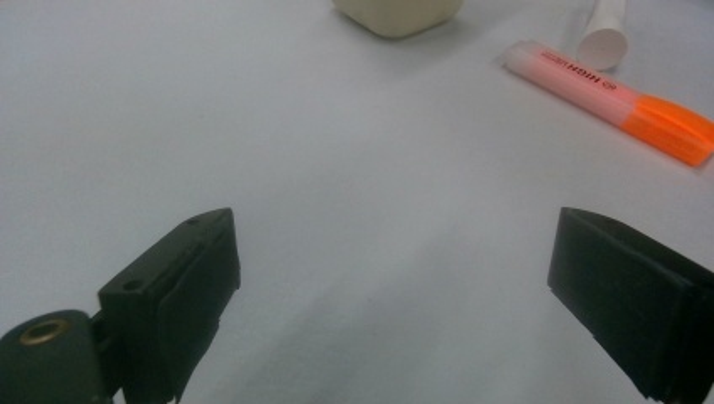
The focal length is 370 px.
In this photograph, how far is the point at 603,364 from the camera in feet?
0.411

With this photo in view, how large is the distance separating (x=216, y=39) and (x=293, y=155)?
0.434 ft

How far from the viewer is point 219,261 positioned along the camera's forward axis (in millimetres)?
83

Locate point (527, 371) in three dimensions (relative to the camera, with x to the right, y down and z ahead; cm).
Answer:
(5.8, 5.8, 12.4)

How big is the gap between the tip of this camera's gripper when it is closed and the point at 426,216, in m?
0.055

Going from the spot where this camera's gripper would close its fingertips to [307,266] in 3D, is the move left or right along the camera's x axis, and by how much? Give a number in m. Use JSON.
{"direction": "left", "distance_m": 0.030}

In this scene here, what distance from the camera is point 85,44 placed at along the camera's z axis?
9.81 inches

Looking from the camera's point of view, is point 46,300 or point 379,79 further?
point 379,79

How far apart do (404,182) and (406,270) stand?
47 millimetres

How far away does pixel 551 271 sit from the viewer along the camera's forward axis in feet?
0.307

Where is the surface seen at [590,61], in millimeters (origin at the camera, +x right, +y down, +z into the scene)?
(152, -92, 237)

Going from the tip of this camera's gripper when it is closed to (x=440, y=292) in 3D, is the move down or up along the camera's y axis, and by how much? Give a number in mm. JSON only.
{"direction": "down", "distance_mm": 27}

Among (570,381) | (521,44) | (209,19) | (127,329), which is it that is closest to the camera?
(127,329)

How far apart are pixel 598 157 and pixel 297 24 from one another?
0.218m

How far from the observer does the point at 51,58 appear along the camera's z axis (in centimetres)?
23.8

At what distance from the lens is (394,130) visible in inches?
7.85

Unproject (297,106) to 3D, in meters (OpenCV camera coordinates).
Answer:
(-0.035, -0.055, 0.211)

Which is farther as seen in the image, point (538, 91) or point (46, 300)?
point (538, 91)

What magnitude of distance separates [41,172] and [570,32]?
0.345 metres

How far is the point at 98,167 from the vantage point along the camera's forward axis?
7.06 inches

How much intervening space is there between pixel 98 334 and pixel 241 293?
0.081 metres

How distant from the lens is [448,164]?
184mm

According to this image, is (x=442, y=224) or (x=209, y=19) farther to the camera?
(x=209, y=19)

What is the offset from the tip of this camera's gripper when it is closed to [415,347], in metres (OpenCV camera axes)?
(0.011, 0.044, 0.015)

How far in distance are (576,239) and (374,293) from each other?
0.076m

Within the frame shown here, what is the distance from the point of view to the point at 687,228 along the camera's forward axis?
161mm

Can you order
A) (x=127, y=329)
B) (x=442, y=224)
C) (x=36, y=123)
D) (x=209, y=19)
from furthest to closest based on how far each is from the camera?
1. (x=209, y=19)
2. (x=36, y=123)
3. (x=442, y=224)
4. (x=127, y=329)
